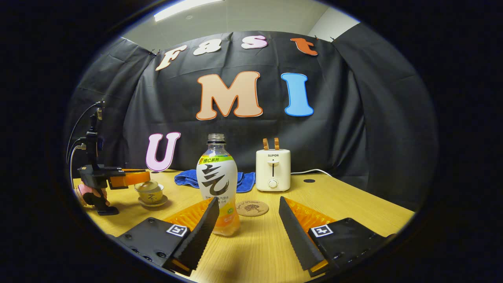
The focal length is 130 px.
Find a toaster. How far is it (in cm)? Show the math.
Pixel: (272, 170)
Edge pixels: (256, 170), (290, 170)
Span in the image = 290 - 256 = 34 px
True span ≈ 13.0 cm
Depth = focal length * true span / span in the image = 130 * 13.0 / 34 = 49.7 cm
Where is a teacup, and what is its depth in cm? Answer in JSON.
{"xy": [149, 193], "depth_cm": 24.1}
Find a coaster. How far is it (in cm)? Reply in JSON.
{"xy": [252, 207], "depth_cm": 32.4}
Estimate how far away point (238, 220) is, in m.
0.21
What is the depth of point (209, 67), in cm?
74.1
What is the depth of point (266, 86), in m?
0.76
